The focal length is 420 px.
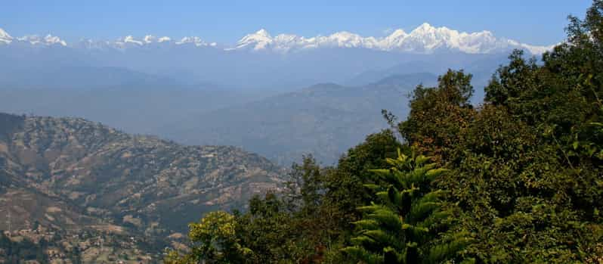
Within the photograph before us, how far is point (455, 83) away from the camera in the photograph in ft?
198

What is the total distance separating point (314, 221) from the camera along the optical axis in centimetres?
5331

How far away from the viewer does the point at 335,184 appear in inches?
2264

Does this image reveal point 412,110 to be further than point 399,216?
Yes

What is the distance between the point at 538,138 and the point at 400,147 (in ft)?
58.9

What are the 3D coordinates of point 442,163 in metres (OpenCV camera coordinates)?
(12.91, 2.91, 38.34)

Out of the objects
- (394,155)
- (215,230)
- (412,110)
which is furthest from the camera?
(412,110)

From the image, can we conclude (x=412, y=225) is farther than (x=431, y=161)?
No

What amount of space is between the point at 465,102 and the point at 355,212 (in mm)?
24048

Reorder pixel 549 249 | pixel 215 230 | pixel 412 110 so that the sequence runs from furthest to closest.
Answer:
pixel 412 110, pixel 215 230, pixel 549 249

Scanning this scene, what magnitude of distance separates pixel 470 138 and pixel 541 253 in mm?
12359

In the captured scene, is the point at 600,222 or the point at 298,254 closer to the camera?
the point at 600,222

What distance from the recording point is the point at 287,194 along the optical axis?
222 ft

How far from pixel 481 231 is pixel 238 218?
32962 mm

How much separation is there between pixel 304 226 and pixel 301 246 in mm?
8355

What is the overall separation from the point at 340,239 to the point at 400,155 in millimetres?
30253

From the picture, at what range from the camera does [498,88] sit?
59.7 metres

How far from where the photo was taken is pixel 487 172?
29.9 meters

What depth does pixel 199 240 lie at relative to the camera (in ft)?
134

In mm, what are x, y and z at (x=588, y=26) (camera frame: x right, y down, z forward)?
(33540, -12285, 48969)

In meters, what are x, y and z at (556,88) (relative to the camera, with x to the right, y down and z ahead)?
(24.61, -4.23, 40.41)

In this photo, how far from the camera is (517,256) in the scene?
24000mm

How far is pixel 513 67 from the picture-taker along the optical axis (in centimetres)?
5900
